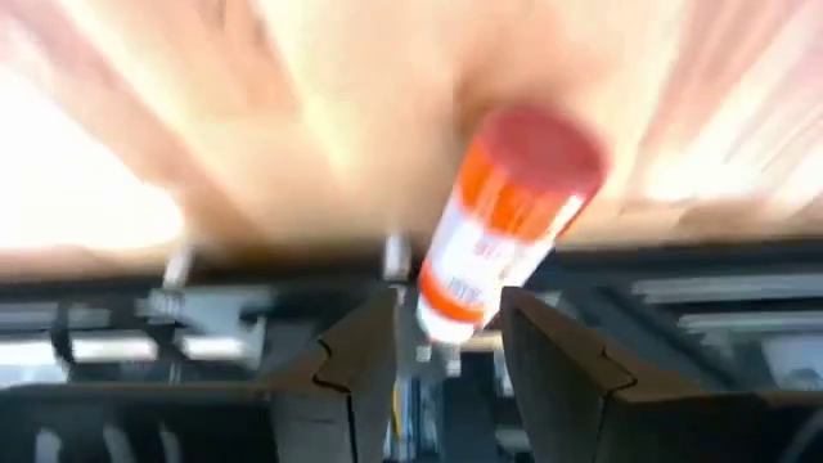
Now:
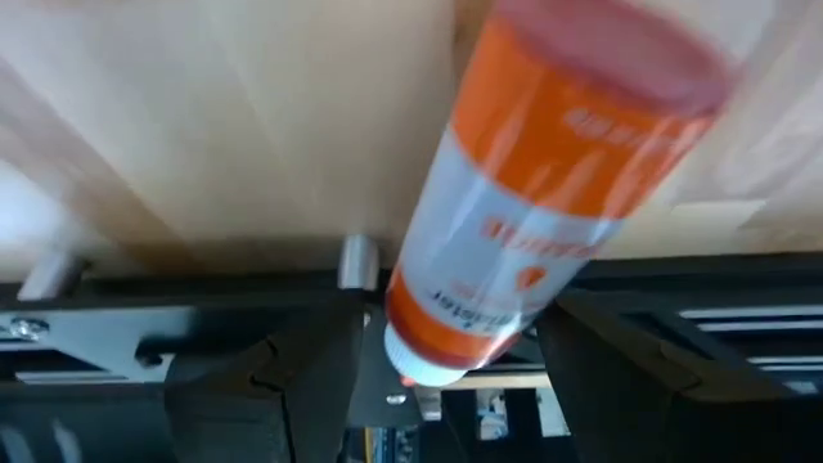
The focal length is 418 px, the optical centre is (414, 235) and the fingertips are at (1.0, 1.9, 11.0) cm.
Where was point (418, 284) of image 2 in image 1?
[438, 278]
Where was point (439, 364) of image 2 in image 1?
[454, 327]
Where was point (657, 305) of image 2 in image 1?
[615, 282]
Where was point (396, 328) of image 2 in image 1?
[424, 303]
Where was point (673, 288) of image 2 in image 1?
[626, 270]
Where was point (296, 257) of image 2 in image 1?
[350, 250]
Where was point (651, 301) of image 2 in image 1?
[610, 279]
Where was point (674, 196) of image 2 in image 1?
[618, 208]
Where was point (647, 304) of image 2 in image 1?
[608, 281]
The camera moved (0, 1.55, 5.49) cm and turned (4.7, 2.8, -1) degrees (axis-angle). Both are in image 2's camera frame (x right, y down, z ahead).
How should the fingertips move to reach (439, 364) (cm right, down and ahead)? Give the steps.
In image 1: (454, 327)
Lens distortion: small
With the camera's turn undone = (454, 327) rotated by (-4.7, -2.8, 1) degrees = (432, 364)
Shift in x = 432 − 439 = -7 px, too small to triangulate
Depth by eye ≈ 9.9 cm
Right of the camera = (x − centre x) × depth / focal length = (439 − 414) × 9.9 / 418 = 0.6 cm
Down from the camera = (y − centre y) × depth / focal length = (364 − 235) × 9.9 / 418 = 3.1 cm
Offset = (right, down, depth) − fingertips = (0.6, 3.1, 9.9) − (1.0, 1.9, 11.0) = (-0.4, 1.2, -1.1) cm
If I closed now, would that point be between the fingertips? yes
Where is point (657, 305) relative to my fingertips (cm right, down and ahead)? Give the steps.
In image 1: (615, 282)
Lens distortion: small
With the camera's turn undone = (615, 282) rotated by (-4.7, -2.8, 1) degrees = (592, 319)
Shift in x = 592 − 657 = -65 px
Pixels from centre = 592 − 414 = 178 px
Depth = (focal length × move right − pixels from centre × move ahead) / shift = (418 × 0 − 178 × 5.49) / (-65) = (0 − 977.22) / (-65) = -977.22 / (-65) = 15.0 cm
Right of the camera = (x − centre x) × depth / focal length = (657 − 414) × 15.0 / 418 = 8.7 cm
Down from the camera = (y − centre y) × depth / focal length = (305 − 235) × 15.0 / 418 = 2.5 cm
Offset = (right, down, depth) − fingertips = (8.7, 2.5, 15.0) − (1.0, 1.9, 11.0) = (7.7, 0.6, 4.0) cm
If I closed now, would that point be between the fingertips? no
